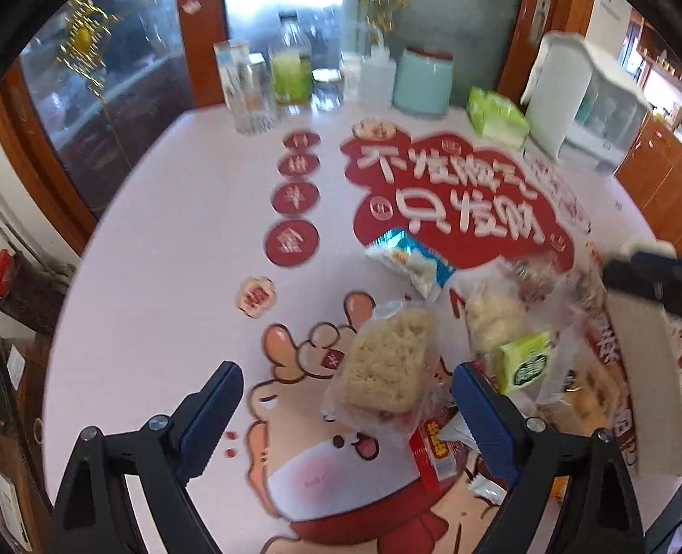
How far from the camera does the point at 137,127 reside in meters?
1.065

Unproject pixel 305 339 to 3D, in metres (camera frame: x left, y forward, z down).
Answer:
(0.028, 0.217, 0.049)

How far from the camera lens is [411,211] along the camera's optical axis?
0.298 metres

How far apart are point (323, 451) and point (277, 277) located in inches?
5.97

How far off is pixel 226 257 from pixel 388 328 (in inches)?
6.69

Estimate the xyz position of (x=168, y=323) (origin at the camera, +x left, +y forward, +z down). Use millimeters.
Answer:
(157, 218, 41)

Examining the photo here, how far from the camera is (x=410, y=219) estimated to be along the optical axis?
291 millimetres

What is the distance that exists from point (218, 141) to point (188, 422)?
1.431 feet

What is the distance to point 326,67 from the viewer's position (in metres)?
0.414

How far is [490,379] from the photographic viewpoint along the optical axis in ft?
0.577

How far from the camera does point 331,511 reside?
14.5cm

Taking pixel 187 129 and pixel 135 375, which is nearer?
pixel 135 375

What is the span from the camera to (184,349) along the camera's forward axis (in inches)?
8.13

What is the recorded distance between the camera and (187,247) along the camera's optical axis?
265 millimetres

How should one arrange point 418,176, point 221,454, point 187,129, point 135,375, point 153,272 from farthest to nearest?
1. point 187,129
2. point 418,176
3. point 153,272
4. point 135,375
5. point 221,454

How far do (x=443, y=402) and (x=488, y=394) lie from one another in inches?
4.31

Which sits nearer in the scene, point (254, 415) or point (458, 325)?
point (254, 415)

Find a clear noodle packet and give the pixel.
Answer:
(391,358)
